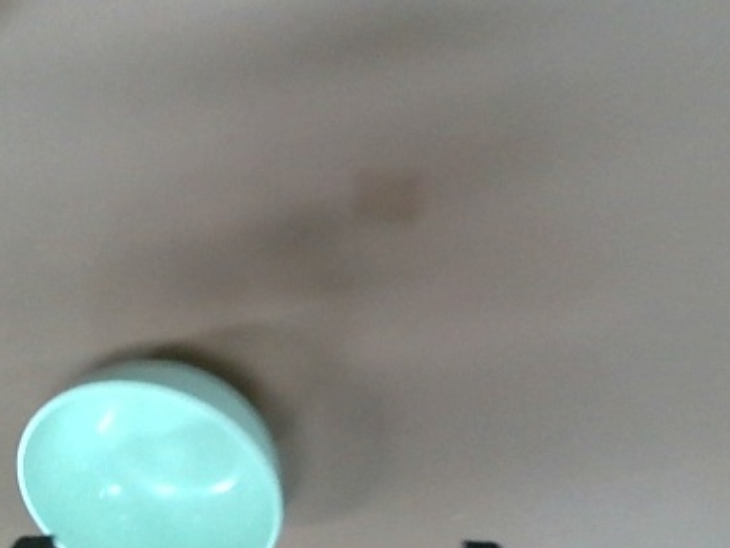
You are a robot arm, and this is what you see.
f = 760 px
[request] Looking at this photo, is the spot at pixel (533, 509) farther from the camera than the spot at pixel (629, 78)?
[reply] Yes.
[request] What distance is the spot at pixel (215, 137) from the camera at?
[reply] 33.8 centimetres.
[request] For this image, determine the depth of the spot at pixel (723, 291).
[reply] 35.6 centimetres.
[request] Work out how far the spot at pixel (307, 65) is from the spot at pixel (723, 291).
[reply] 21.4 centimetres.
[request] please estimate depth for the spot at pixel (307, 65)
[reply] 32.2 centimetres.
[request] Depth reading at the spot at pixel (135, 47)?
[reply] 32.2 centimetres.
